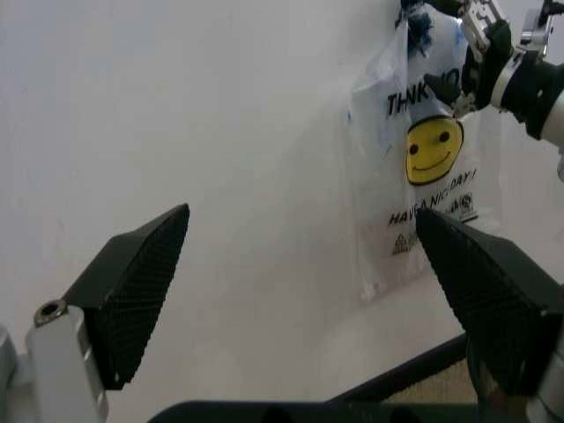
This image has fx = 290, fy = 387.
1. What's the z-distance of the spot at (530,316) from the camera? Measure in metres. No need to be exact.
0.07 meters
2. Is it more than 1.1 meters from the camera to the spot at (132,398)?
no
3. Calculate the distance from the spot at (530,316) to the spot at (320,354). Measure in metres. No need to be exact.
0.57 meters
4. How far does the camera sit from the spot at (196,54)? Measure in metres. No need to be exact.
0.43 meters
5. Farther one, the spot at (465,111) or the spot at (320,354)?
the spot at (320,354)
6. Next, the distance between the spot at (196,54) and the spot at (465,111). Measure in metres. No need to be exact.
0.42 meters
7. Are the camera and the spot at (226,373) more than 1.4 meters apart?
no
